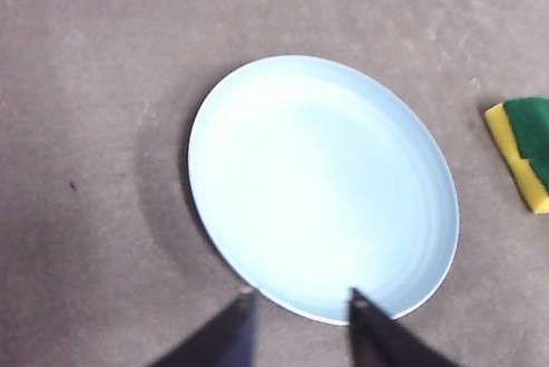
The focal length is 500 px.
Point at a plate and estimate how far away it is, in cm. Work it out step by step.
Pixel: (322, 185)
Edge pixels: (217, 84), (429, 296)
Size in the image = sqrt((429 - 217)^2 + (296 - 84)^2) = 300 px
Real size ≈ 20.3 cm
Depth = focal length * real size / size in the image = 500 * 20.3 / 300 = 33.8 cm
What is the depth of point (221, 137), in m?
0.345
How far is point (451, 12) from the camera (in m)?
0.535
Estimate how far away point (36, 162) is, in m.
0.298
